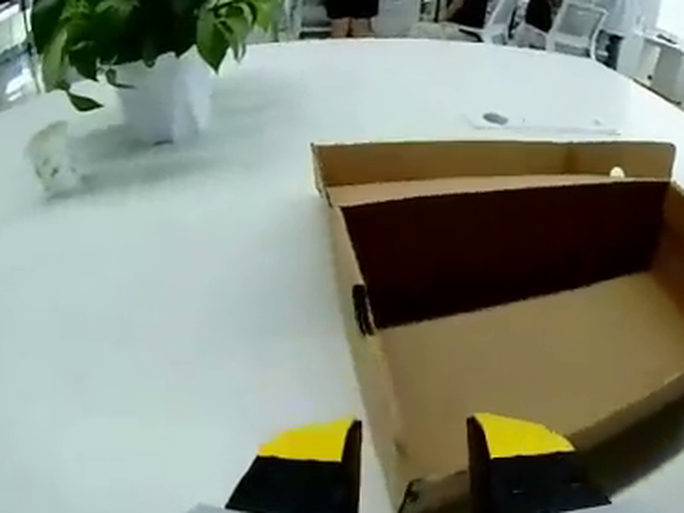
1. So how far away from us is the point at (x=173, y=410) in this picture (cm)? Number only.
22.3
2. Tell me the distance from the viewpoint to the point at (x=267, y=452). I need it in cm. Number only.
9.0
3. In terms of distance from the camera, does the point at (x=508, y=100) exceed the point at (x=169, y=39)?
Yep
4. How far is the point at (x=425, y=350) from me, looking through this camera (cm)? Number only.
24.8
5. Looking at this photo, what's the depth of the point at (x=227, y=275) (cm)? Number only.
31.0
